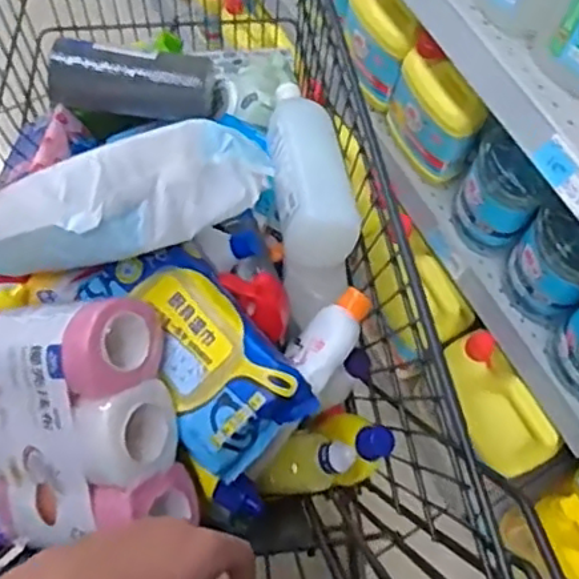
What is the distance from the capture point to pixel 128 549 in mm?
418

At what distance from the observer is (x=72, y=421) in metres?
0.607

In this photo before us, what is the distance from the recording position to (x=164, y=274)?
662mm

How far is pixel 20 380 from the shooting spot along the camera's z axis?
630mm

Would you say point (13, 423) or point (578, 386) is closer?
point (13, 423)

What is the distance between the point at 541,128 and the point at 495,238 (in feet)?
0.990

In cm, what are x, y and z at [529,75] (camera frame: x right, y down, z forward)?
(26.0, -23.3, 76.8)

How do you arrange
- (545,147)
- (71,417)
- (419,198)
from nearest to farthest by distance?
(71,417) → (545,147) → (419,198)

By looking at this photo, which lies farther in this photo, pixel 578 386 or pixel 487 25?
pixel 578 386

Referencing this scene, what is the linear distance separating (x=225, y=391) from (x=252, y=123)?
1.310ft

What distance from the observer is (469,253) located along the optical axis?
107.4 centimetres

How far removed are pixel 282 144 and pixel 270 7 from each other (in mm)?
296

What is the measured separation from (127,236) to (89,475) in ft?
0.609

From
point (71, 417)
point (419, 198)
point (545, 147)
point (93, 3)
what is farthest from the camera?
point (419, 198)

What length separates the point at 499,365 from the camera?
1094 millimetres

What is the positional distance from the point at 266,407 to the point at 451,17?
49.0 centimetres

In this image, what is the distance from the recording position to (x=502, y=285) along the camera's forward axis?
1053mm

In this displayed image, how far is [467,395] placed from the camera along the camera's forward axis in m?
1.101

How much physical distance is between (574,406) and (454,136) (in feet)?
1.280

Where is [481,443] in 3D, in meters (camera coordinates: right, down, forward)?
(0.270, 0.211, 1.074)

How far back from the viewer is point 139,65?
0.885 meters

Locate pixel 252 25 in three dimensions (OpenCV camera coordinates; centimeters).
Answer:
(-5.4, -37.9, 101.8)
